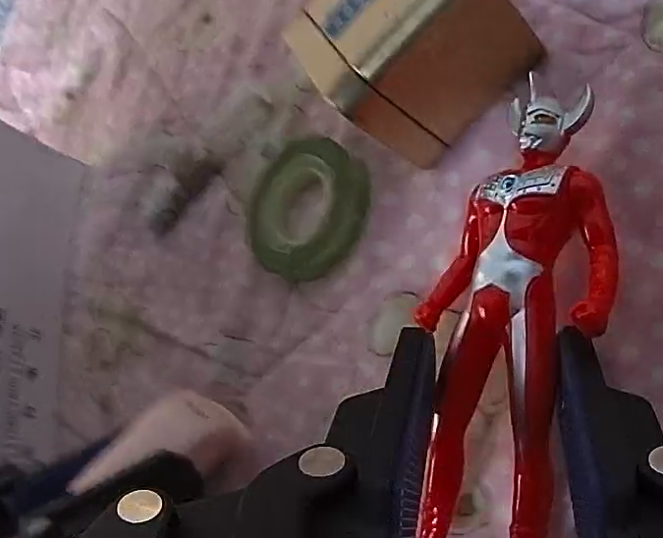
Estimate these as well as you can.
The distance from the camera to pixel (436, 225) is 17 centimeters.
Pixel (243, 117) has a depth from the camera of 25 centimeters.
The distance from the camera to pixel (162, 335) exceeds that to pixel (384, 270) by 7 centimeters.
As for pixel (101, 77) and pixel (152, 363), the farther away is pixel (101, 77).
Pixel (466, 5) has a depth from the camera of 14 centimeters.
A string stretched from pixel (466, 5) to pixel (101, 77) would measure 33 centimeters.
